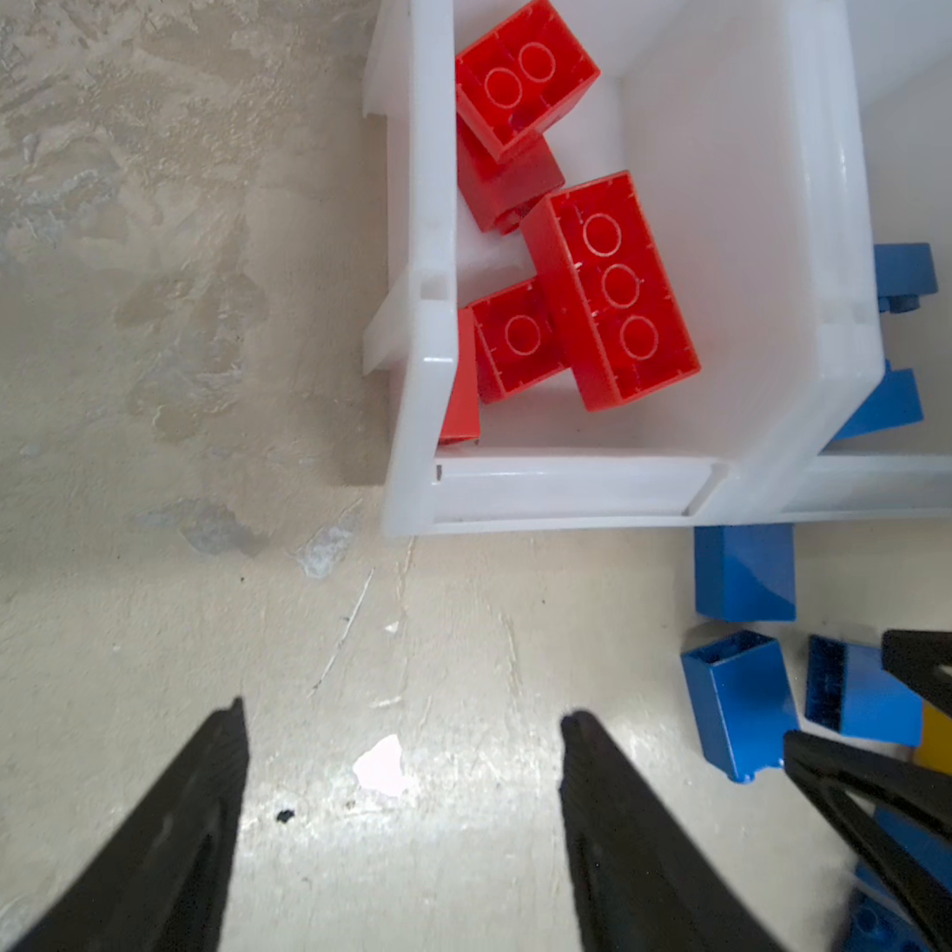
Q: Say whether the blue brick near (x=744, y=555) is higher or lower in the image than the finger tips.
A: Higher
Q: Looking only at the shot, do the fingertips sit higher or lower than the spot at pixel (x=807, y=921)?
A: Higher
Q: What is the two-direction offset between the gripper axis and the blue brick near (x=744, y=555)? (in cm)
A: Right 12.8 cm and down 5.4 cm
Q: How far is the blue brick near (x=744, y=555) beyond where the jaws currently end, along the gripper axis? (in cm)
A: 11.1 cm
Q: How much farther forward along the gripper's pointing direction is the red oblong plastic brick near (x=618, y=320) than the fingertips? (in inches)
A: 4.5 in
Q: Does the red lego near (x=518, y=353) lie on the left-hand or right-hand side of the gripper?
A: Right
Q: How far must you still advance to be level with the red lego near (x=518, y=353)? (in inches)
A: 4.8 in
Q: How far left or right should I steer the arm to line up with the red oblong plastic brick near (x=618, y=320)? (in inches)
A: Right 2.7 in
